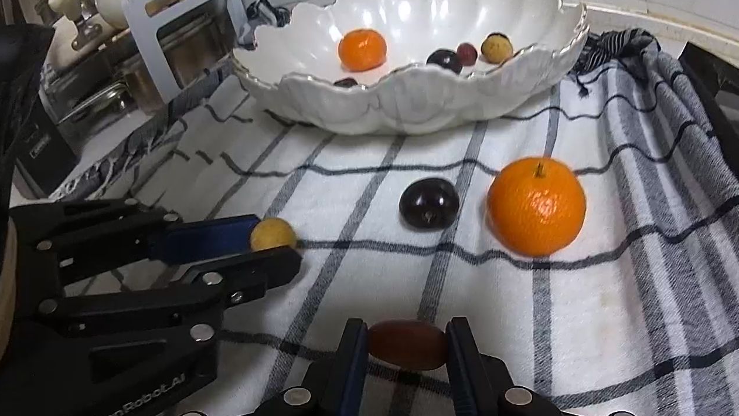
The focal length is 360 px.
Need the closer of the reddish-brown jujube located at x=408, y=345 and the dark plum located at x=429, y=203 to the camera.
Answer:
The reddish-brown jujube, by the look of it.
Which one's further back, the white metal stand located at x=184, y=15 or the checked cloth located at x=665, y=297?
Answer:
I'd go with the white metal stand.
Judging by the image, how wide do you think the dark plum located at x=429, y=203 is?
Answer:
That'd be about 2.9 cm.
